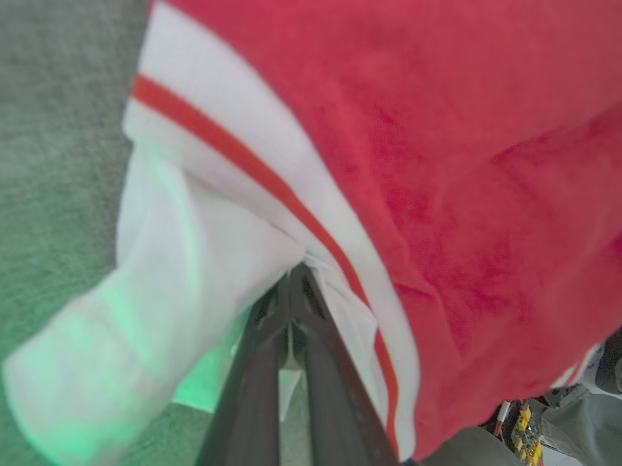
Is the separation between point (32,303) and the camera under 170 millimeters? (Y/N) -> Y.
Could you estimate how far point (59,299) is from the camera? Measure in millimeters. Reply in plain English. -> From the viewpoint of this photo, point (59,299) is 78 millimeters away.
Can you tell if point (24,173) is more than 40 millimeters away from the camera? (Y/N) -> Y.
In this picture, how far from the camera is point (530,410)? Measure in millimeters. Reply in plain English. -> Point (530,410) lies at roughly 495 millimeters from the camera.
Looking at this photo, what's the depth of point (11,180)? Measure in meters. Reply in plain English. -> The range from the camera to point (11,180) is 0.067 meters.
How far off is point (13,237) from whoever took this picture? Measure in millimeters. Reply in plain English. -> In this image, the depth of point (13,237) is roughly 70 millimeters.
